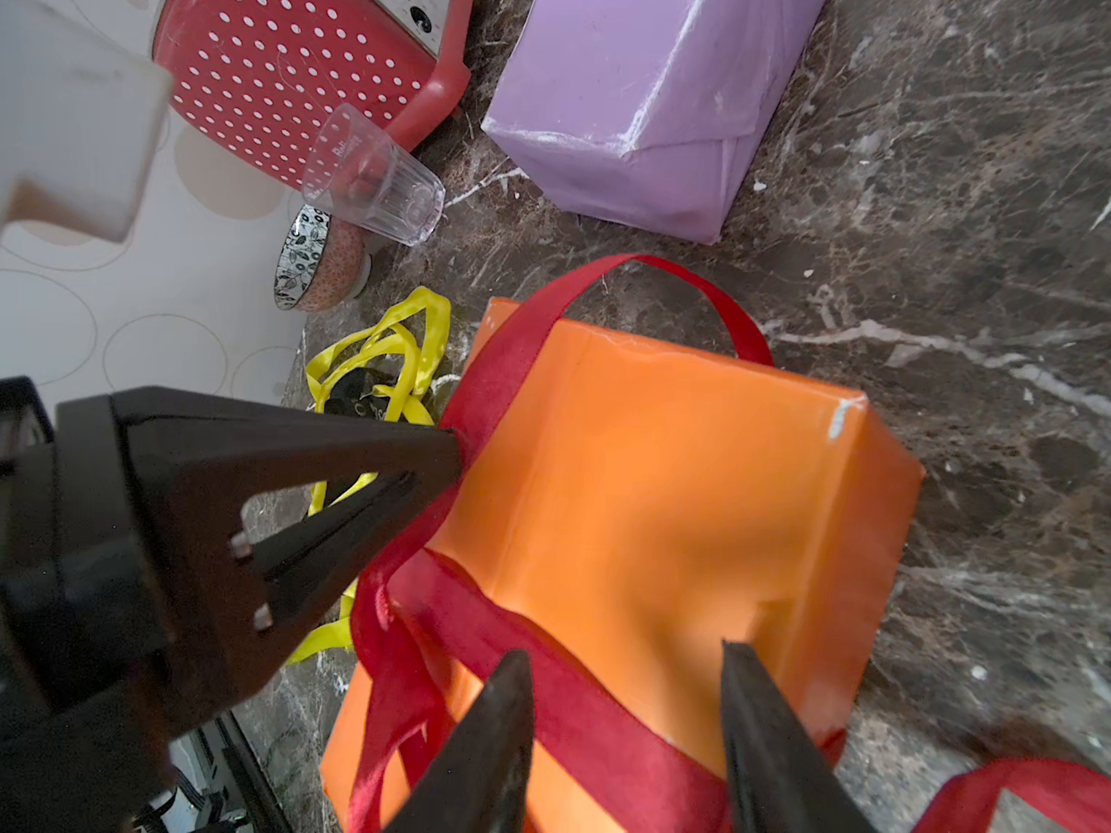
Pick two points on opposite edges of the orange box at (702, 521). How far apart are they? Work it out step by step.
Actual span ≈ 8.1 cm
Edge pixels: (605, 686), (790, 374)
Span in pixels = √((790 - 605)² + (686 - 374)²) = 363 px
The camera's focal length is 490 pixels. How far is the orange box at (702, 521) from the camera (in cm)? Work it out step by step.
Depth = focal length · actual span / span in pixels = 490 · 8.1 / 363 = 10.9 cm
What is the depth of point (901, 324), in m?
0.20
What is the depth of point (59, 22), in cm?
7.6
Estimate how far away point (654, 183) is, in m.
0.22
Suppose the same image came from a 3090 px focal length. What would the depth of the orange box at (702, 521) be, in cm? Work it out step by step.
Depth = focal length · actual span / span in pixels = 3090 · 8.1 / 363 = 69.0 cm
